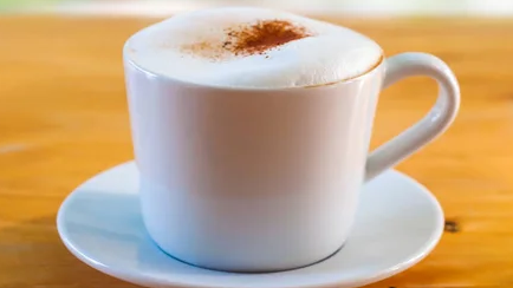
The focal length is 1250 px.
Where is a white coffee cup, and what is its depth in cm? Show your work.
Location: (266, 162)
Endpoints: (141, 192), (455, 115)
Size in the image = √((455 − 141)² + (192 − 115)²) = 323 px
True size ≈ 11.6 cm
Depth = focal length × true size ÷ size in the image = 1250 × 11.6 ÷ 323 = 44.9 cm
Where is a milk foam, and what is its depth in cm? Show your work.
Location: (249, 69)
Endpoints: (124, 47), (382, 54)
Size in the image = √((382 − 124)² + (54 − 47)²) = 258 px
True size ≈ 9.3 cm
Depth = focal length × true size ÷ size in the image = 1250 × 9.3 ÷ 258 = 45.1 cm
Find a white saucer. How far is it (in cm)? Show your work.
Location: (356, 264)
Endpoints: (62, 236), (437, 240)
Size in the image = √((437 − 62)² + (240 − 236)²) = 375 px
True size ≈ 14.0 cm
Depth = focal length × true size ÷ size in the image = 1250 × 14.0 ÷ 375 = 46.7 cm
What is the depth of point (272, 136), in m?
0.433
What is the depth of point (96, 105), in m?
0.653
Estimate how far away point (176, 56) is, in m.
0.451
